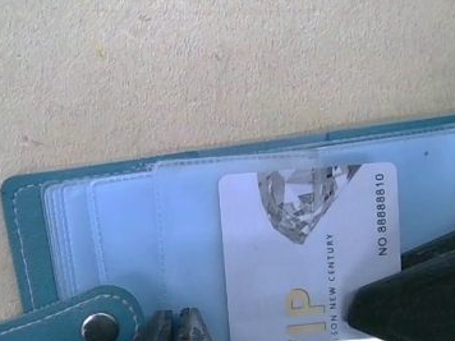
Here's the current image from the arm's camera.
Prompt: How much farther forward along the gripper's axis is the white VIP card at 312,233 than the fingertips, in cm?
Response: 2.0 cm

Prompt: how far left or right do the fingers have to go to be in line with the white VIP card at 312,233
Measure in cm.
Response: Right 4.1 cm

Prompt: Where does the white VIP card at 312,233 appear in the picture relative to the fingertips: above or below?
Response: Above

